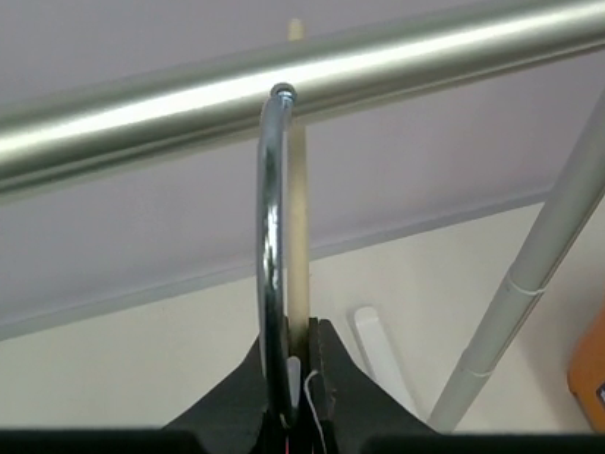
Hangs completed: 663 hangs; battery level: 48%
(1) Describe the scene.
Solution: A shiny metal bar crosses the upper part of the view, with a curved metal hook and a pale stick in front of and behind it. Dark gripper parts are at the bottom, and a grey pole slants down on the right. A white elongated object and part of something orange are visible against a pale background.
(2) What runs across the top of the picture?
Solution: A shiny metal bar.
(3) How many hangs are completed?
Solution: 663 hangs are completed.
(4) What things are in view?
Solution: There is a shiny metal bar, a curved metal hook, a pale wooden stick, a grey pole, a white elongated object, an orange object and dark gripper parts.
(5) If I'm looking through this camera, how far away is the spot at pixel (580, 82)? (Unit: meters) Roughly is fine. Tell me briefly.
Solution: 0.69 m, roughly.
